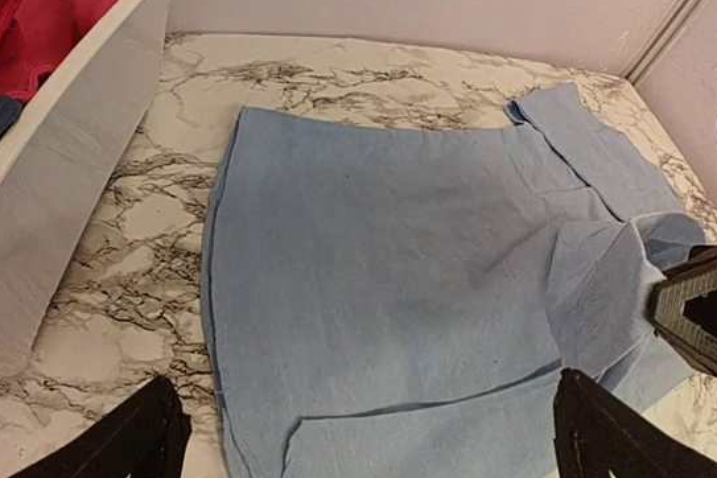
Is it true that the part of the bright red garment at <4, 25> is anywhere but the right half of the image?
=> yes
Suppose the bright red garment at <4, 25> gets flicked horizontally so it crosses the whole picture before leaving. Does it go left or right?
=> right
